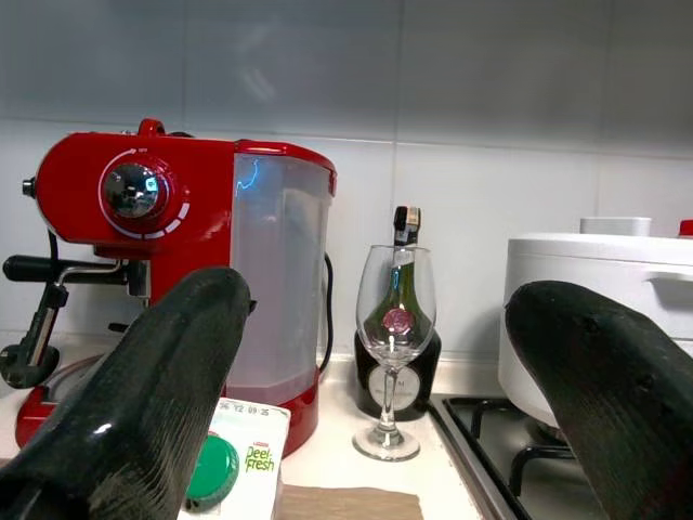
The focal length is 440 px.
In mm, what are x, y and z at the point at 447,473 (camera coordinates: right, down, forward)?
(91, 190, 379)

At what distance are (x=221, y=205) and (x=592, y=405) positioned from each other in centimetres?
33.0

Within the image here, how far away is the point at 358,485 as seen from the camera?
1.165 ft

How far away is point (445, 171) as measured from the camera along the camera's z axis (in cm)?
59.3

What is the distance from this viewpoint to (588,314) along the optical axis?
0.077 m

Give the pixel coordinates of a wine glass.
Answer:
[391,351]

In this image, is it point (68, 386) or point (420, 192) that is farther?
point (420, 192)

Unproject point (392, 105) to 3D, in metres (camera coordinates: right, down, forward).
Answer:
(0.066, -0.206, 0.586)

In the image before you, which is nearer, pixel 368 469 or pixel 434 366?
pixel 368 469

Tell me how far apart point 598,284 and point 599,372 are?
0.323 meters

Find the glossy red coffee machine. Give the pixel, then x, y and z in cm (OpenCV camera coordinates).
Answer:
[179, 233], at (-13.7, -2.0, 36.1)

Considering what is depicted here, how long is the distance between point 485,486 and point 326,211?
0.282 meters

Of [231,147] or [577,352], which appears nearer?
[577,352]

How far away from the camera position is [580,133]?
0.601m

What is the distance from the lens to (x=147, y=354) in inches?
2.48

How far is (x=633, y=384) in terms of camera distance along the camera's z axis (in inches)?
2.56

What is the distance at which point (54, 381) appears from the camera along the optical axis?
1.390ft

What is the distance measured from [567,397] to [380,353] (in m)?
0.350

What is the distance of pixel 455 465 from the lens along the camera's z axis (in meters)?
0.395
